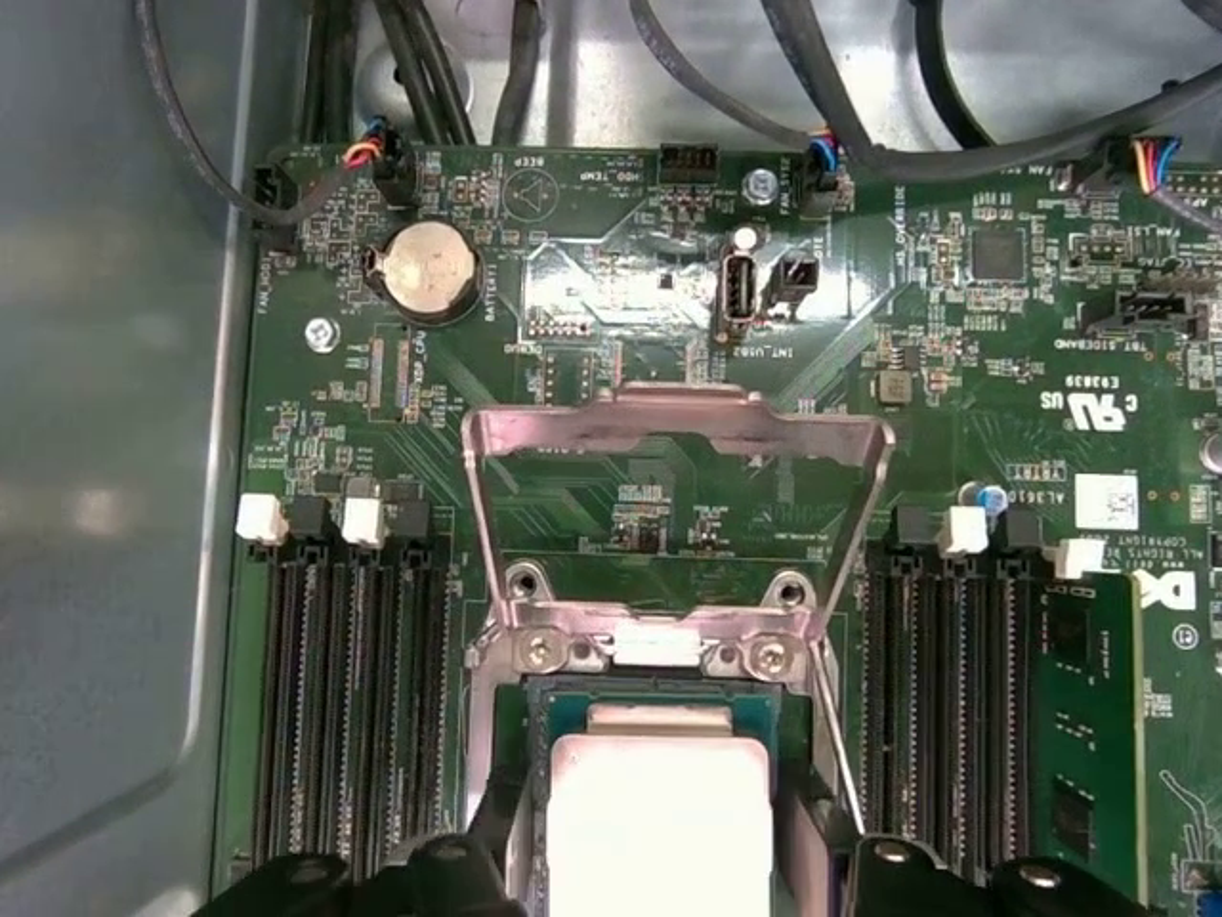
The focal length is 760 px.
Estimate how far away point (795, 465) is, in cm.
16.1
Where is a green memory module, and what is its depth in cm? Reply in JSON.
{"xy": [1089, 747], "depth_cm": 13.3}
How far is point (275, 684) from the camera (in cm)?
15.6
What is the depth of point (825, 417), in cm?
14.2
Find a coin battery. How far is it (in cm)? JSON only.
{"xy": [430, 268], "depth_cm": 16.0}
